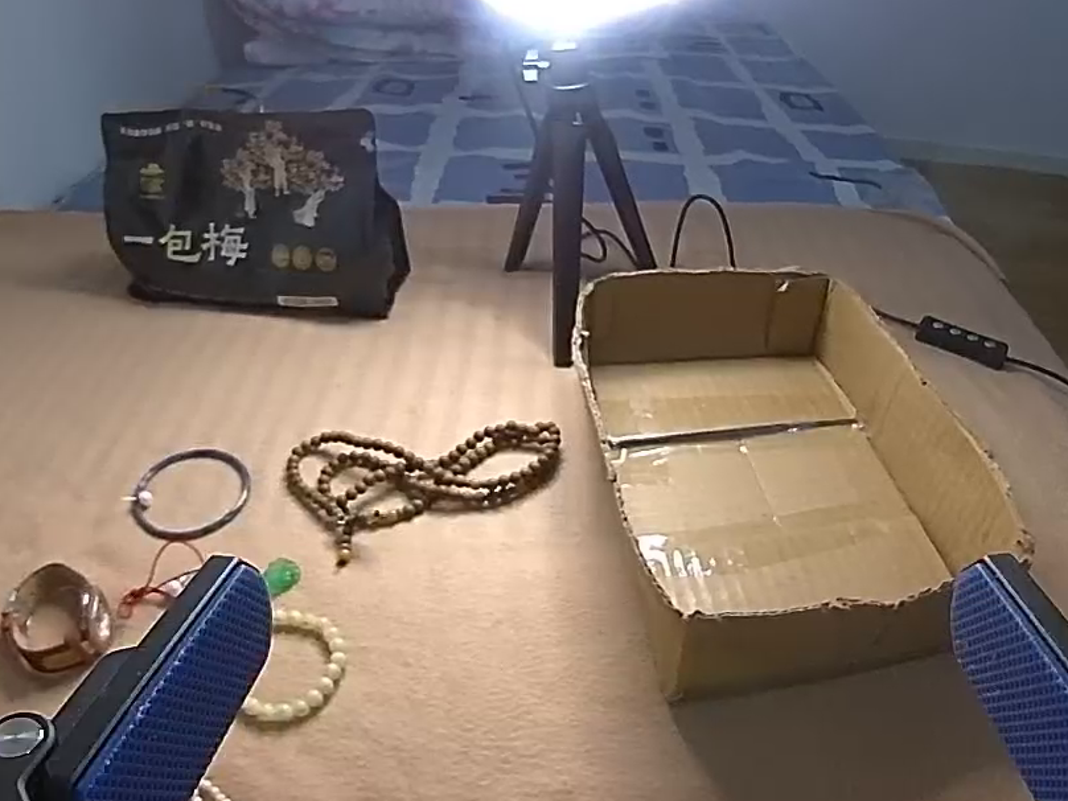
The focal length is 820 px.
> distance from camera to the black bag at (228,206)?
53 cm
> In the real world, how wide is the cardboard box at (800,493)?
18 cm
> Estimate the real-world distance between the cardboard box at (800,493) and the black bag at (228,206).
43 cm
